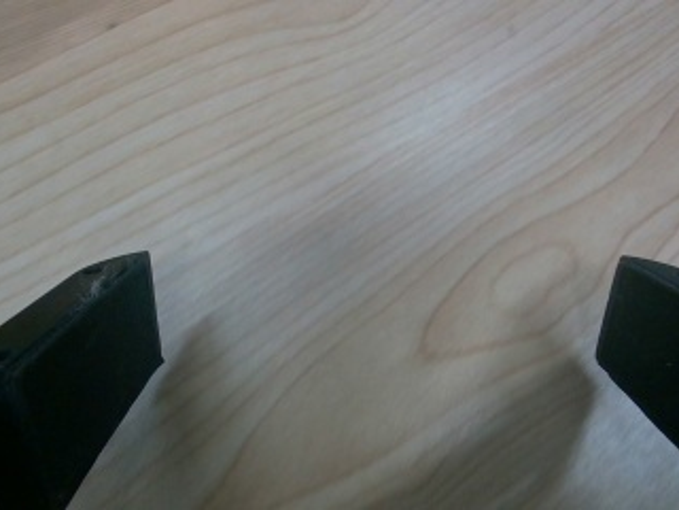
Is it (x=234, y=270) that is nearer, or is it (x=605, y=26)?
(x=234, y=270)

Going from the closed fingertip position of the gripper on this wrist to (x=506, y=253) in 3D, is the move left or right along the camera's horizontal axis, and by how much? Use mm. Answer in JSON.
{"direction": "right", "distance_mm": 32}

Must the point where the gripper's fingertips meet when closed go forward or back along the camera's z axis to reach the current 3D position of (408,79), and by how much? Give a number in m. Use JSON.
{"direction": "forward", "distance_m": 0.019}

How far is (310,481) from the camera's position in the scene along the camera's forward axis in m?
0.09

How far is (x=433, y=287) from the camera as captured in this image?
10.8 centimetres

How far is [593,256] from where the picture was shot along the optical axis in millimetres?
111

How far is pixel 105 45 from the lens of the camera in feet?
0.46

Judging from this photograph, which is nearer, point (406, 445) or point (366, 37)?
point (406, 445)

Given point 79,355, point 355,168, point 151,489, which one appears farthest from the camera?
point 355,168

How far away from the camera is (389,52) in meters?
0.14

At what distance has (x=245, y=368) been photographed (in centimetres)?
10.1

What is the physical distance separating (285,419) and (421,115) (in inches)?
3.39

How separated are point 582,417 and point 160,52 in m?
0.15

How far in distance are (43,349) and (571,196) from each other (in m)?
0.12

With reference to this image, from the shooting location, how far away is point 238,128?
12.6 centimetres

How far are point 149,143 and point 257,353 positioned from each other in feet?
0.22

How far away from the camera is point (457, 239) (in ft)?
0.37

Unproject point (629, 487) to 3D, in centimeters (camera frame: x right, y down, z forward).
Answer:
(5.8, 4.6, 9.1)

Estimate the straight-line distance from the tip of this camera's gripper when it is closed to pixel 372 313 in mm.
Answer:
10

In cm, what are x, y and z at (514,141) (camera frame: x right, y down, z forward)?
(4.7, -3.1, 12.4)

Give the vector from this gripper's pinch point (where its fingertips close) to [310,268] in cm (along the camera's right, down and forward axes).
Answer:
(-1.5, -0.4, -0.4)

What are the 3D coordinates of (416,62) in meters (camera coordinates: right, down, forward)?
(0.023, -0.056, 0.135)

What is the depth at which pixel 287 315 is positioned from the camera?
0.346 feet

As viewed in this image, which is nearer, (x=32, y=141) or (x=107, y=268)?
(x=107, y=268)

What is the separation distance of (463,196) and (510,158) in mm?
18

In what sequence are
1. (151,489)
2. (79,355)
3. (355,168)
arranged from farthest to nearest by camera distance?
(355,168)
(151,489)
(79,355)
